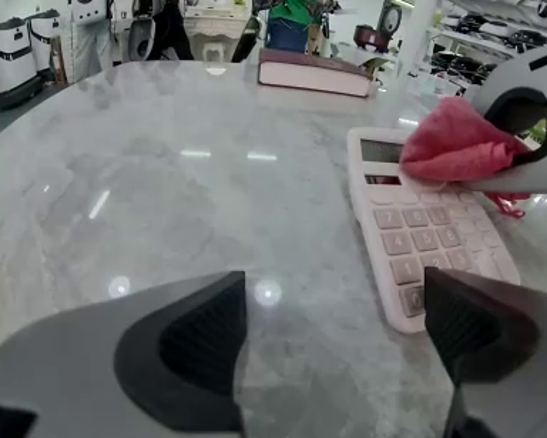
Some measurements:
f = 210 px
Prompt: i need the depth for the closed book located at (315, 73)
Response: approximately 0.31 m

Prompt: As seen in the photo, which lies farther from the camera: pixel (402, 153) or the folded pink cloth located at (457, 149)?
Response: pixel (402, 153)

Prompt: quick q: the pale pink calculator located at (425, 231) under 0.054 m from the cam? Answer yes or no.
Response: no

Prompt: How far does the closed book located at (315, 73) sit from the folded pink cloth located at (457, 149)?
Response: approximately 0.30 m

